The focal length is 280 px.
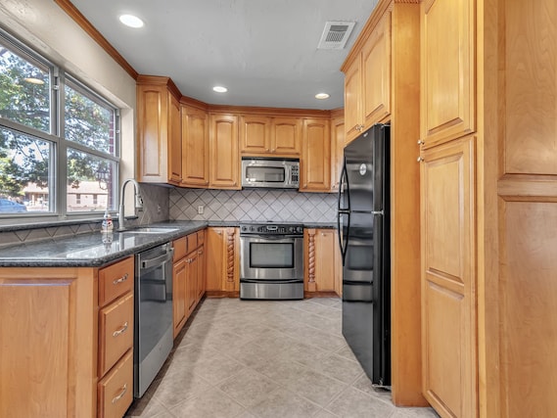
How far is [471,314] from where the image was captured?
46.3 inches

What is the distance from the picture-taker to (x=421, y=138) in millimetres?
1592

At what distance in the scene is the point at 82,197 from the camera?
2199mm

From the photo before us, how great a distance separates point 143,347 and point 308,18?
2.34 metres

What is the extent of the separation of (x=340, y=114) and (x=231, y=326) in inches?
114

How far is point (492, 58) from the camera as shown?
1.12 metres

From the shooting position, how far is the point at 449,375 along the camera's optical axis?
1.32 meters

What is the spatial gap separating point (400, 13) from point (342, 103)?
193cm

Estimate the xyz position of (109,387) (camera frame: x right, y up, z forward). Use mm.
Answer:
(-763, -802, 1250)

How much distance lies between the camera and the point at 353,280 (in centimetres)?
208

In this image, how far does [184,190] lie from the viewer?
3.92m

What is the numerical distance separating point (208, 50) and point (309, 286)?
2782mm

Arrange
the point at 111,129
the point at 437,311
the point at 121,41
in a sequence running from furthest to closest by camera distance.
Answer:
the point at 111,129
the point at 121,41
the point at 437,311

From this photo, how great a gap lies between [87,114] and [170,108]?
2.94 feet

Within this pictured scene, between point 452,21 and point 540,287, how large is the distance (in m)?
1.21

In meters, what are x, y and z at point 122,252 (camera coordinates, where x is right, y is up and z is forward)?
(-0.75, -0.21, 1.34)

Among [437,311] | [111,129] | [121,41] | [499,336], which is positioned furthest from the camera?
[111,129]

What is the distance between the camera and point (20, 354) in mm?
1113

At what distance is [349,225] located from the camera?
7.01 ft

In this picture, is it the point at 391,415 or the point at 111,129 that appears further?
the point at 111,129

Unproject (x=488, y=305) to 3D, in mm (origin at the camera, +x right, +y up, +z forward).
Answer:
(839, -387, 1122)

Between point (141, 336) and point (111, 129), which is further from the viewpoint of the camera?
point (111, 129)

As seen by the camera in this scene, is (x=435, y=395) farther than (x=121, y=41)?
No
